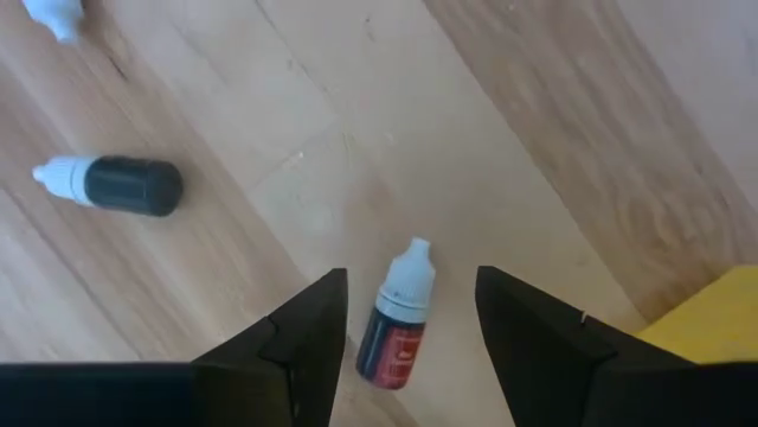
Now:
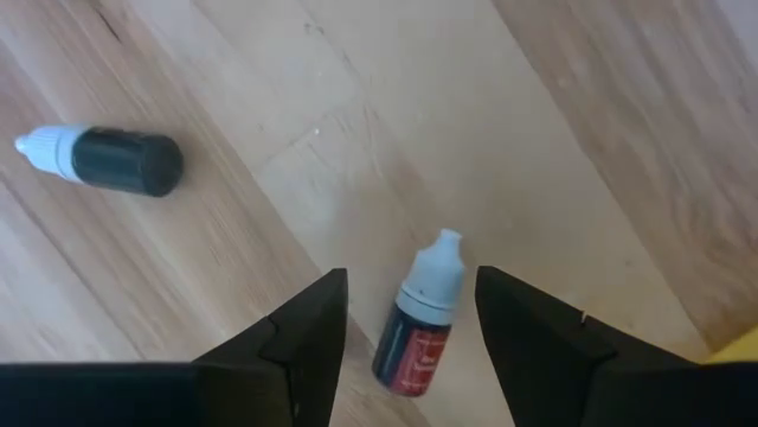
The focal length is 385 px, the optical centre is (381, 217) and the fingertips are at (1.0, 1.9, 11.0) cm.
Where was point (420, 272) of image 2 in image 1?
[395, 276]
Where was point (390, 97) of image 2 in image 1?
[364, 123]
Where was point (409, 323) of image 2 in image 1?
[387, 322]
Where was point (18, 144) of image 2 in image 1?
[36, 173]
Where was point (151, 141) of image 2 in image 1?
[154, 168]
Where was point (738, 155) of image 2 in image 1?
[668, 166]
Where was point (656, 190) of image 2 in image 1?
[602, 198]
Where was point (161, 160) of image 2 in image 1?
[164, 184]
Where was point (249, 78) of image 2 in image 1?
[240, 110]
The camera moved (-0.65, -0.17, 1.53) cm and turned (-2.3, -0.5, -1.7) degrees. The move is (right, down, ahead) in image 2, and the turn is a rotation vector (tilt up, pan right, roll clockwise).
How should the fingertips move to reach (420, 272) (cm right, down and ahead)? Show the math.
Match in image 1: (395, 276)
Lens distortion: small
Corrected for the turn = (395, 276) rotated by (2.3, 0.5, 1.7) degrees = (397, 261)
Disparity in x = 397 - 420 = -23 px
Pixels from centre = 397 - 381 = 16 px
Depth = (focal length * move right - pixels from centre * move ahead) / disparity = (385 * (-0.65) - 16 * 1.53) / (-23) = (-250.25 - 24.48) / (-23) = -274.73 / (-23) = 11.9 cm
Right of the camera = (x - centre x) * depth / focal length = (420 - 381) * 11.9 / 385 = 1.2 cm
Down from the camera = (y - centre y) * depth / focal length = (272 - 217) * 11.9 / 385 = 1.7 cm
From the fingertips = (right, down, depth) - fingertips = (1.2, 1.7, 11.9) - (1.0, 1.9, 11.0) = (0.2, -0.2, 0.9) cm
Would closing now pinch that exact spot? maybe
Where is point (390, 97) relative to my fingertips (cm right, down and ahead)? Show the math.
Match in image 1: (364, 123)
Lens distortion: small
Corrected for the turn = (364, 123) rotated by (2.3, 0.5, 1.7) degrees = (370, 106)
Disparity in x = 370 - 390 = -20 px
Pixels from centre = 370 - 381 = -11 px
Depth = (focal length * move right - pixels from centre * move ahead) / disparity = (385 * (-0.65) - (-11) * 1.53) / (-20) = (-250.25 - (-16.83)) / (-20) = -233.42 / (-20) = 11.7 cm
Right of the camera = (x - centre x) * depth / focal length = (390 - 381) * 11.7 / 385 = 0.3 cm
Down from the camera = (y - centre y) * depth / focal length = (97 - 217) * 11.7 / 385 = -3.6 cm
From the fingertips = (right, down, depth) - fingertips = (0.3, -3.6, 11.7) - (1.0, 1.9, 11.0) = (-0.7, -5.5, 0.7) cm
Would closing now pinch that exact spot? no
